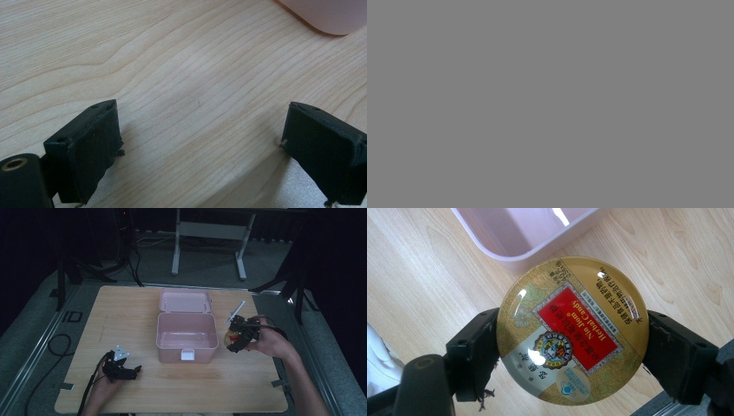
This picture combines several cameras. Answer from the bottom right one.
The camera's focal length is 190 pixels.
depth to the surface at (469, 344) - 66 mm
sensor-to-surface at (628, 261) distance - 263 mm
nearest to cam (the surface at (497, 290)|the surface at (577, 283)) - the surface at (577, 283)
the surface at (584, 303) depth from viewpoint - 80 mm
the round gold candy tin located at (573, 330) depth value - 81 mm
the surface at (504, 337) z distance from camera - 84 mm
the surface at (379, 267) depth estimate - 225 mm
